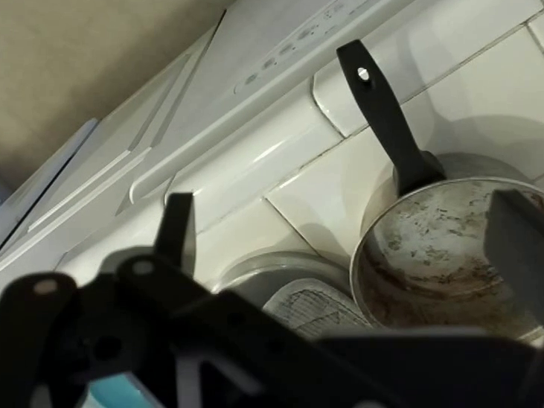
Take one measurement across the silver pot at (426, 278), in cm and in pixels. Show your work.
True size: about 13.3 cm
Edge pixels: (354, 297), (470, 154)
Size in the image = sqrt((470 - 354)^2 + (297 - 154)^2) = 184 px
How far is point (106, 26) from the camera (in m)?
1.36
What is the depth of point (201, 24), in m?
1.33
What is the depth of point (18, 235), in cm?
86.7
